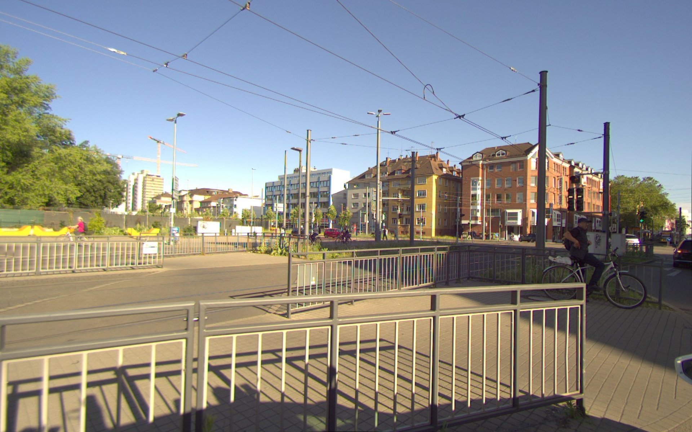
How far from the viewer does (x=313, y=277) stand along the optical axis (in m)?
5.62

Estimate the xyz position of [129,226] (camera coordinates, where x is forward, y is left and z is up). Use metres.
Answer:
(41.52, 25.57, -0.92)

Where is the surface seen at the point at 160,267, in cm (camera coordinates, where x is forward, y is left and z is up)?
(1064, 563, -141)

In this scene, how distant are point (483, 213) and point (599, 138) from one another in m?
64.8

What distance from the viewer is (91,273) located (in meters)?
9.18

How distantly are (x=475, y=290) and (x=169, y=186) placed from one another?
76.7ft

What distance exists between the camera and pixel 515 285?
862cm

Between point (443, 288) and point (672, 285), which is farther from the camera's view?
point (672, 285)

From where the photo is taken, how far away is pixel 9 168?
168 feet

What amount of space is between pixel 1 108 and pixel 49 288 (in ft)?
151

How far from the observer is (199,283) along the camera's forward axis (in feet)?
27.0

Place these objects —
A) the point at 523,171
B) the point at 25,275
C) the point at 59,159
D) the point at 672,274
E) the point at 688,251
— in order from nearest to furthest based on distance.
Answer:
the point at 25,275 → the point at 672,274 → the point at 688,251 → the point at 59,159 → the point at 523,171

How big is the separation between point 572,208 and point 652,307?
11.8m

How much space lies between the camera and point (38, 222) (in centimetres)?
3508

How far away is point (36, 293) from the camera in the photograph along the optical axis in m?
6.79

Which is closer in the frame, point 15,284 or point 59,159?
point 15,284

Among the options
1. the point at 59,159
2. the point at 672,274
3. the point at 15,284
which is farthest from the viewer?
the point at 59,159

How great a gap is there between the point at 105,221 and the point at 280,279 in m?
40.7

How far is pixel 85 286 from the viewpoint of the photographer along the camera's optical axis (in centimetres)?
757

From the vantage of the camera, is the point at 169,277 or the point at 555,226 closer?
the point at 169,277

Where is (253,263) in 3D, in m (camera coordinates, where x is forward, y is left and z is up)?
(12.23, 3.26, -1.50)

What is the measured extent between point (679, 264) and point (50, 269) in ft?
85.1

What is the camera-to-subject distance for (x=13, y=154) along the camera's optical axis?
52419 millimetres
